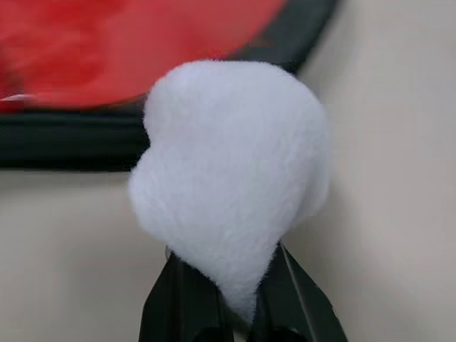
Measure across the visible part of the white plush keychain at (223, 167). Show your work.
True size ≈ 4.3 cm
Opposite edges: (173, 252), (283, 70)
Size in pixels = √((283 − 173)² + (252 − 70)²) = 213 px
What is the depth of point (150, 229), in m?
0.068
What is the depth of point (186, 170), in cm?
6.5
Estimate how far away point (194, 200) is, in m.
0.063
